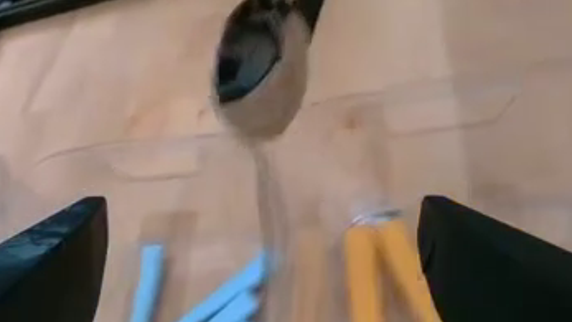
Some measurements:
**what depth is pixel (327,146) at
Reply in plain English.**
Its depth is about 15.9 in.

**Of pixel (477,246) and pixel (206,5), which lies nearer to the camera? Reply in plain English.**
Pixel (477,246) is nearer the lens.

**Find the distance between pixel (495,274) and the camera. Reply in plain English.**
Somewhere near 3.5 in.

